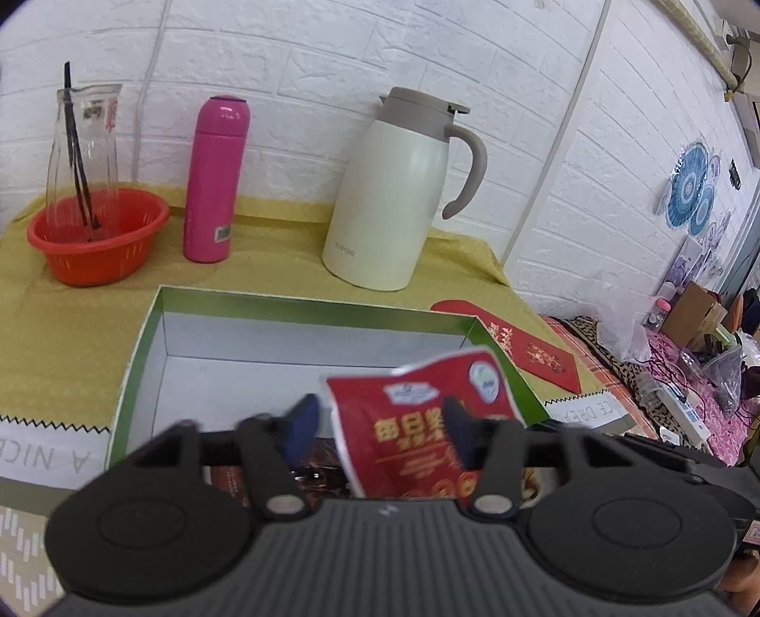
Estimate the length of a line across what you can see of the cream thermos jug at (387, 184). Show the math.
Actual span ≈ 14.3 cm
Edges: (348, 164), (451, 217)
Span in pixels = sqrt((451 - 348)^2 + (217 - 164)^2) = 116 px
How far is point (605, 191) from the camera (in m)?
0.67
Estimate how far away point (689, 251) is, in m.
0.99
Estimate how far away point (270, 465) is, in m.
0.07
